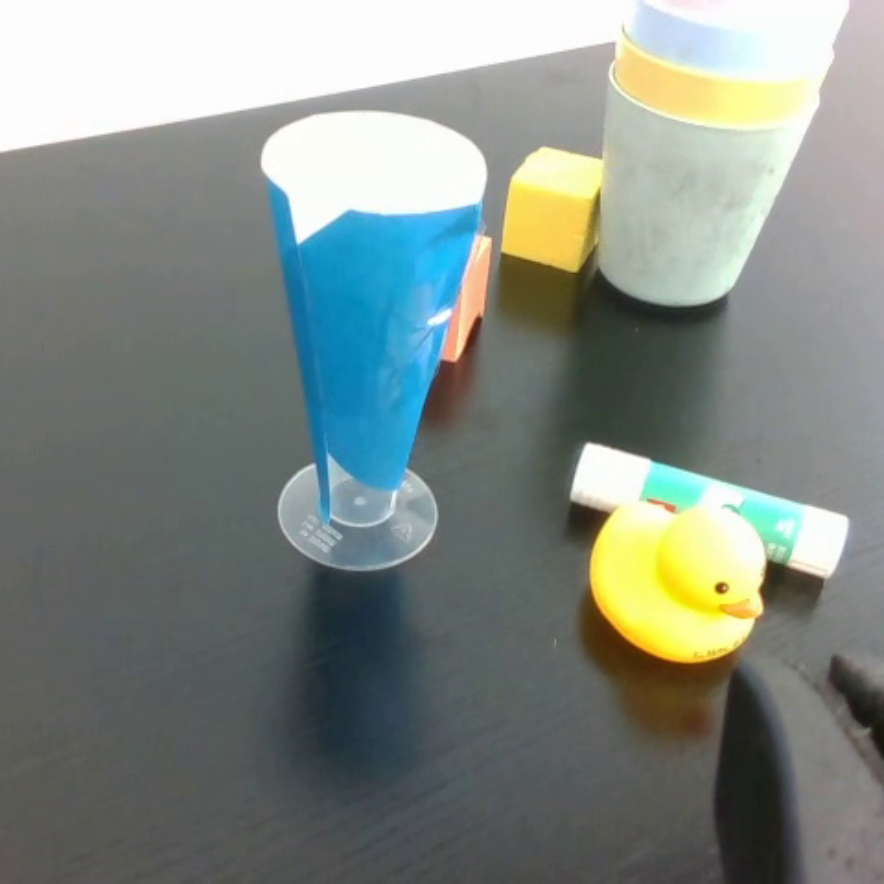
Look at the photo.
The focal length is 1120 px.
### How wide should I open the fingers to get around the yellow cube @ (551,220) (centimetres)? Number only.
4.0

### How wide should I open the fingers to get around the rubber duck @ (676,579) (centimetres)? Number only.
4.9

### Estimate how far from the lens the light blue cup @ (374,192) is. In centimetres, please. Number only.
27.2

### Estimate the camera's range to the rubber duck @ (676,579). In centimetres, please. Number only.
31.9

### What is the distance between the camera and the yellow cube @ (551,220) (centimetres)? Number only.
48.5

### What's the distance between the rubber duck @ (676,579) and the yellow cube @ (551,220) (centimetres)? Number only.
21.5

